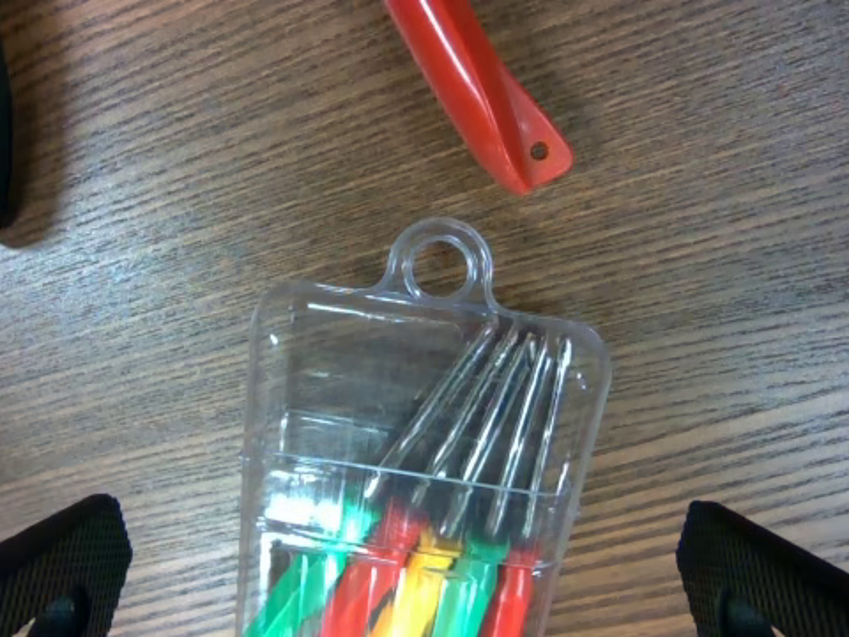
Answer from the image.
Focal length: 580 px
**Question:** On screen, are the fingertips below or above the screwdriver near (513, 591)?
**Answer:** Above

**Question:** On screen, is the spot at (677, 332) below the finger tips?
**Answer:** No

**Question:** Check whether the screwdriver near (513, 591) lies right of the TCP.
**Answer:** Yes

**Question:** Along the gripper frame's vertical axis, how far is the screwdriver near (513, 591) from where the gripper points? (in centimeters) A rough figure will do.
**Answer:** 4 cm down

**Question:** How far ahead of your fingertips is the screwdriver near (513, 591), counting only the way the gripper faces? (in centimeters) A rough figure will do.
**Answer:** 2 cm

